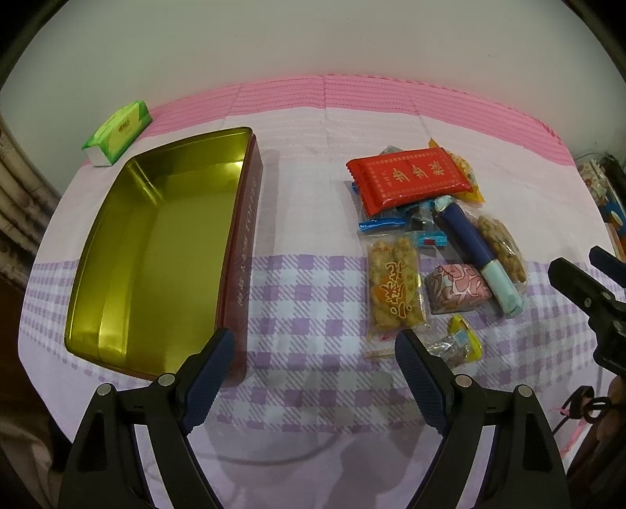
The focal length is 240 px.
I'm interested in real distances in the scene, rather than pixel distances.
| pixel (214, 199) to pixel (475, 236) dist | 0.247 meters |
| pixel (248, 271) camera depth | 0.189 meters |
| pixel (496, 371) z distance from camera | 0.144 meters |
